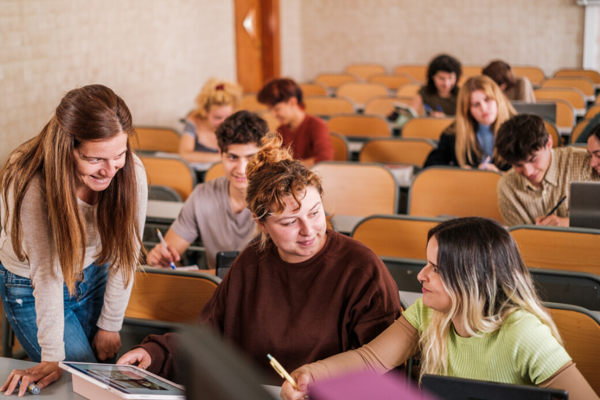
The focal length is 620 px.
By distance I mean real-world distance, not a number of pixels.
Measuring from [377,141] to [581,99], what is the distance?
8.73 feet

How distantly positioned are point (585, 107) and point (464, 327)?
209 inches

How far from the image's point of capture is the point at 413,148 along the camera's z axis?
4284mm

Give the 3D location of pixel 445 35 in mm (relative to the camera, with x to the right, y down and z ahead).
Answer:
(2151, -2424, 9218)

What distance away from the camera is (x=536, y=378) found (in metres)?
1.35

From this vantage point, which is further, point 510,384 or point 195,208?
point 195,208

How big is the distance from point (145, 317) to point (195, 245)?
71 centimetres

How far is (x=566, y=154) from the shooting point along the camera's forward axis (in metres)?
2.76

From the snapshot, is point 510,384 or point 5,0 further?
point 5,0

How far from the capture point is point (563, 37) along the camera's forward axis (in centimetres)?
872

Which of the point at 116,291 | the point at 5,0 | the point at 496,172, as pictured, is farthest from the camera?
the point at 5,0

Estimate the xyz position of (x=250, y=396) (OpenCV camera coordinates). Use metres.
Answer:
(-0.04, 0.17, 0.55)

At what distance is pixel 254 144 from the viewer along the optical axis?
252 cm

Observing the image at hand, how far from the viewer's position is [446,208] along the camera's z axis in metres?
3.41

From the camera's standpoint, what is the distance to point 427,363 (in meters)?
1.50

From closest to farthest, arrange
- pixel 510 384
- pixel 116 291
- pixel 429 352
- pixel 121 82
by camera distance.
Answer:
pixel 510 384
pixel 429 352
pixel 116 291
pixel 121 82

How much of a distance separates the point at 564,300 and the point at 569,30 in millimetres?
7602

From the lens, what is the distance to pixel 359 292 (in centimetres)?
165

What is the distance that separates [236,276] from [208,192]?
0.89m

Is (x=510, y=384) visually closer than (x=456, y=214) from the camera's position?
Yes

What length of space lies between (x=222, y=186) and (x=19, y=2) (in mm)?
2605

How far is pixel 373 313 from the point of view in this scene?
5.39 feet

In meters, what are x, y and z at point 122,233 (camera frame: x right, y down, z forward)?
(-0.52, 0.10, 1.83)
